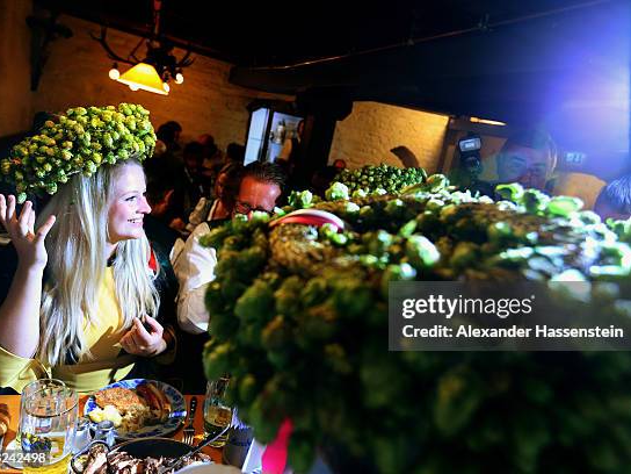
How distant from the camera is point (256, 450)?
1.00 meters

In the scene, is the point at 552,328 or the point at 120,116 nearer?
the point at 552,328

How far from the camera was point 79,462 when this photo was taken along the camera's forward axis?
117 centimetres

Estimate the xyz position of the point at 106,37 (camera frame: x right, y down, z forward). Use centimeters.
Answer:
(-376, -358, 856)

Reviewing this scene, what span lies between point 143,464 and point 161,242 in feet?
6.73

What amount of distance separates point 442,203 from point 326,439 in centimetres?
33

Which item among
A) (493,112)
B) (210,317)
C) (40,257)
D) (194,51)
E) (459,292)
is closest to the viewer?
(459,292)

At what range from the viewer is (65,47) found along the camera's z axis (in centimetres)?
838

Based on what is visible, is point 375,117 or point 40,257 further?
point 375,117

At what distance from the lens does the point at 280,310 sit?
1.58 ft

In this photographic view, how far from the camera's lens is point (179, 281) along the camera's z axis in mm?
2778

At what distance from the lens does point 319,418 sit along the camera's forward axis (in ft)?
1.45

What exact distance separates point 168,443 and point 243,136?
30.2ft

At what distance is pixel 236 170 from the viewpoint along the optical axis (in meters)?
3.50

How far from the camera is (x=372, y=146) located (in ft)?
31.6

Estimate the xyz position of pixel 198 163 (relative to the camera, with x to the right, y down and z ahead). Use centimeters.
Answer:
(-167, -106, 680)

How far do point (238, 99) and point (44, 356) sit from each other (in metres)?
8.42

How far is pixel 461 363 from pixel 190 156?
675 cm

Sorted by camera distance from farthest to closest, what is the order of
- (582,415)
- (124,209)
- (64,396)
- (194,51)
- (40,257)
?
1. (194,51)
2. (124,209)
3. (40,257)
4. (64,396)
5. (582,415)

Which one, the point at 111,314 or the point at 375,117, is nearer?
the point at 111,314

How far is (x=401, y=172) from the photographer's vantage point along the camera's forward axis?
4.36ft

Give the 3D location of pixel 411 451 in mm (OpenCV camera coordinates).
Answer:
(85, 191, 419)

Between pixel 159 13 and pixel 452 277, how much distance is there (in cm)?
609
